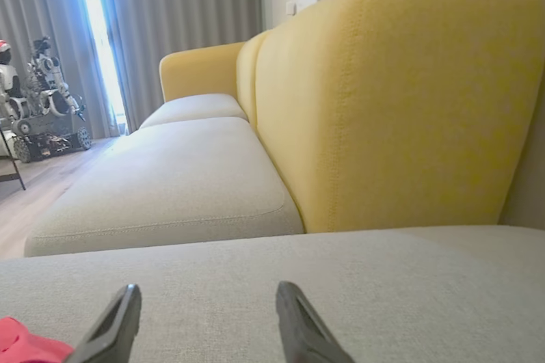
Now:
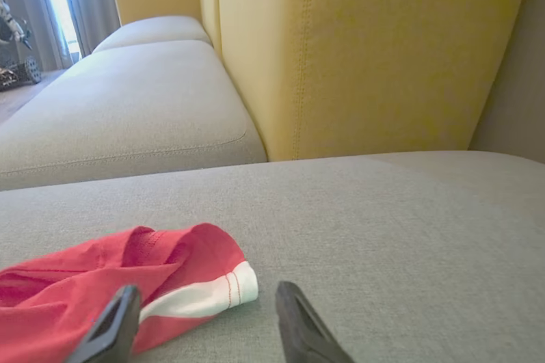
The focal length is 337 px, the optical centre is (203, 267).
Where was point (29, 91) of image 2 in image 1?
[80, 156]
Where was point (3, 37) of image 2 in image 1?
[61, 111]
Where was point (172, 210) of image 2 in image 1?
[226, 278]
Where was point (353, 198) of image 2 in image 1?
[390, 272]
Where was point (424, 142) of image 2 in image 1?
[454, 215]
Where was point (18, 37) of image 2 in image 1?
[74, 111]
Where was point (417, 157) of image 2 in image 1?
[448, 232]
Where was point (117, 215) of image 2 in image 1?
[178, 281]
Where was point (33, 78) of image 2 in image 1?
[84, 146]
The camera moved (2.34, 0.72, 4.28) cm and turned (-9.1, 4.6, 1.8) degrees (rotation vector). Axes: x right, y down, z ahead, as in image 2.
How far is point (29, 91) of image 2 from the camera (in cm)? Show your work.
Same point in image 1: (80, 156)
Lens distortion: small
Without the rotation = (80, 156) rotated by (9.1, -4.6, -1.8) degrees = (34, 92)
Parallax in x = 34 - 29 = 5 px, too small to triangulate
Depth: about 266.6 cm
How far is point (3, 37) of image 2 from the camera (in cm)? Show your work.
Same point in image 1: (61, 111)
Lens distortion: too large to triangulate
Depth: about 271.9 cm
